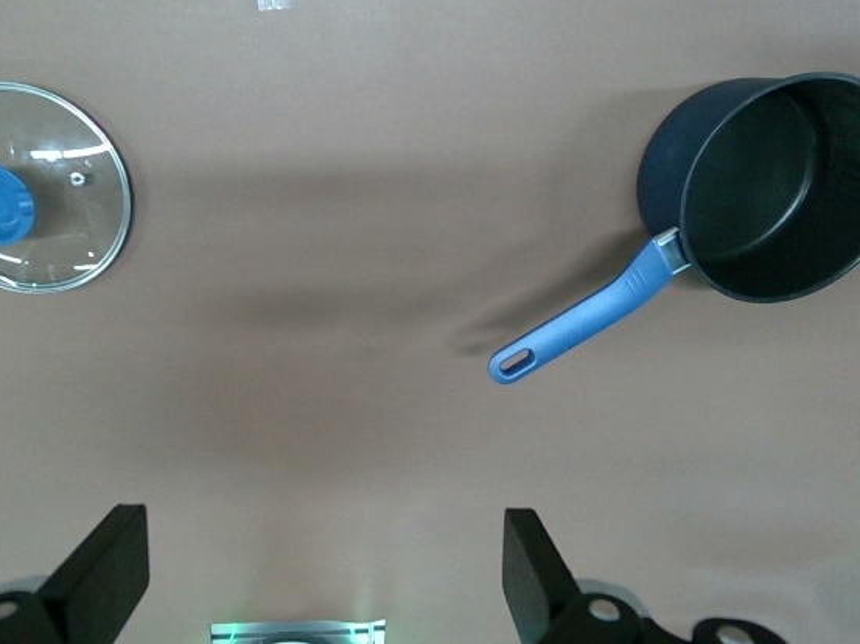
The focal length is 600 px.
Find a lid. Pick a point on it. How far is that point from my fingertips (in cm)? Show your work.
Where the fingertips would meet: at (329, 517), depth ~ 16.4 cm
Lid: at (17, 181), depth ~ 43.2 cm
Ahead = object depth - fingertip depth = 43.2 - 16.4 = 26.8 cm
Right of the fingertips ~ -24.2 cm
Down from the fingertips ~ -14.1 cm
Distance = sqrt(ahead**2 + right**2 + down**2) = sqrt(26.8**2 + (-24.2)**2 + (-14.1)**2) = 38.8 cm
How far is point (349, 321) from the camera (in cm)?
54.4
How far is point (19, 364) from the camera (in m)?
0.54
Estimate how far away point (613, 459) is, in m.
0.61
